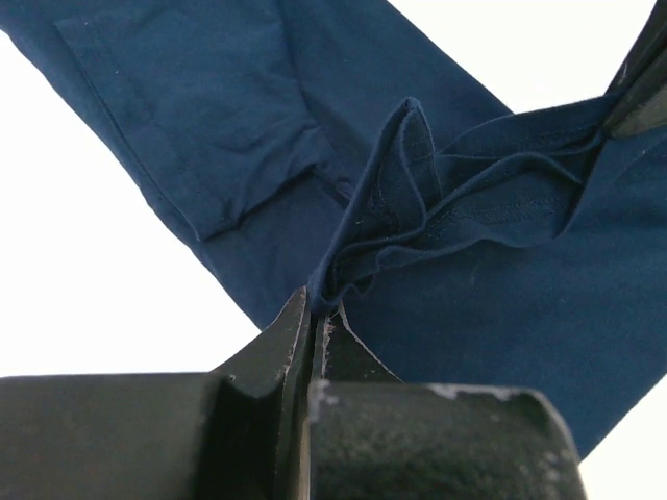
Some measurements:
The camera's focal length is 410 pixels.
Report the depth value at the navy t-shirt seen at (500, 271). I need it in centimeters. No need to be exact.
22
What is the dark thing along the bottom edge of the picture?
The gripper's jaws
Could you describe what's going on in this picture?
A dark gripper at the bottom of the view is pinching a fold of navy blue fabric, which looks like a garment. Another dark gripper or tool at the upper right also seems to be holding the cloth. The fabric lies over a plain white surface.
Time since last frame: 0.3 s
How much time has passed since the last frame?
0.3 s
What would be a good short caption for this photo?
Gripper pinching a navy garment
